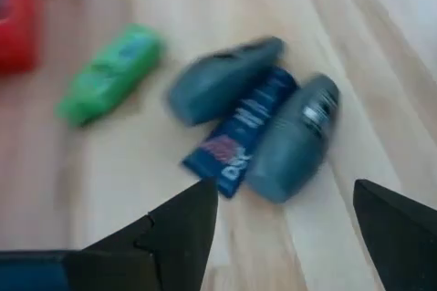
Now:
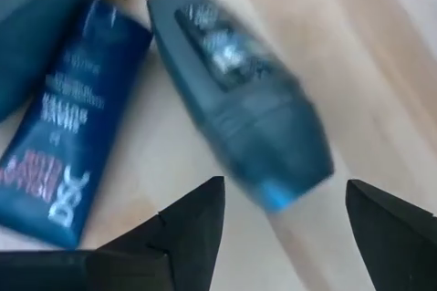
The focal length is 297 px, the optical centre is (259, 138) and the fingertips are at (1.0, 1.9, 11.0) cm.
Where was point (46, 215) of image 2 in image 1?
[221, 171]
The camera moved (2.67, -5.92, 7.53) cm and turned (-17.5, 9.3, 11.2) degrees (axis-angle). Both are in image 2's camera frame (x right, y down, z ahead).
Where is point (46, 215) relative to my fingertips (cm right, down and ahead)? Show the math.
In image 1: (221, 171)
Lens distortion: small
Corrected for the turn = (221, 171) rotated by (17.5, -9.3, -11.2) degrees = (168, 91)
Disparity in y = 91 - 215 = -124 px
Pixels from centre = 91 - 138 = -47 px
Depth = (focal length * move down - pixels from centre * move ahead) / disparity = (297 * (-5.92) - (-47) * 7.53) / (-124) = (-1758.24 - (-353.91)) / (-124) = -1404.33 / (-124) = 11.3 cm
Right of the camera = (x - centre x) * depth / focal length = (46 - 259) * 11.3 / 297 = -8.1 cm
Down from the camera = (y - centre y) * depth / focal length = (215 - 138) * 11.3 / 297 = 2.9 cm
From the fingertips = (right, down, depth) - fingertips = (-8.1, 2.9, 11.3) - (1.0, 1.9, 11.0) = (-9.1, 1.0, 0.3) cm
Is that point where the fingertips would close? no
